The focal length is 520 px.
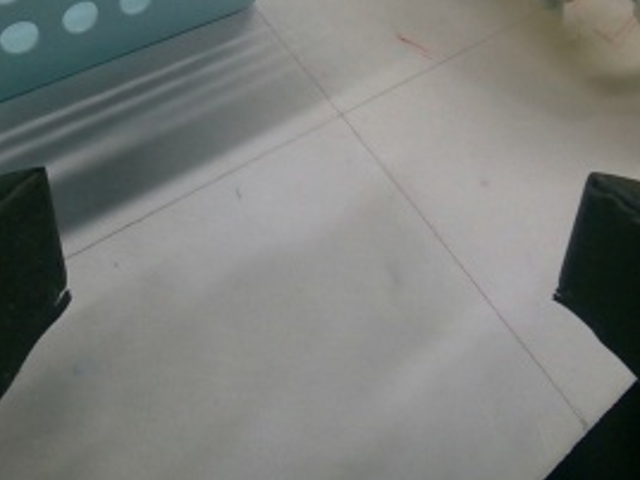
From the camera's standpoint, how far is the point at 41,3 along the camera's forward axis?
10.9cm

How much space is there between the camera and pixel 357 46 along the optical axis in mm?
169

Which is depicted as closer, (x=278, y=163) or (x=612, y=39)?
(x=278, y=163)

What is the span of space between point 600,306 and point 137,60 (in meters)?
0.129

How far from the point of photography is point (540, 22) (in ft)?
0.648

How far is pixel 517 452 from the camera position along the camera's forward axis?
0.131 meters

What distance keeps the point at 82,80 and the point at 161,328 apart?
73mm

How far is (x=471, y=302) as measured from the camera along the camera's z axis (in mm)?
145

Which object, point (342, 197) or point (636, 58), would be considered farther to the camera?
point (636, 58)

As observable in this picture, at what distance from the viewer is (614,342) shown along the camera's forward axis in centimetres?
8.2

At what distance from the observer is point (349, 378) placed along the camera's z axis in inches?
5.01

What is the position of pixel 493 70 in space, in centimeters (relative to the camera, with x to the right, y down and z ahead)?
(5.9, -5.8, 18.2)

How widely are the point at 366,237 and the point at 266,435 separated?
0.190ft

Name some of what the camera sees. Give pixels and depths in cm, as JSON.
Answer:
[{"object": "basket wall", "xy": [10, 10], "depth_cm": 10.5}]

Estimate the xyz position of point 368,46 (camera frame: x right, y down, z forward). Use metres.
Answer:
(0.016, -0.063, 0.171)

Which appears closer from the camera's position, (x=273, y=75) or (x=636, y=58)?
(x=273, y=75)

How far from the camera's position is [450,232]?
5.97 inches

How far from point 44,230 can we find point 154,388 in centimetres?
5.1
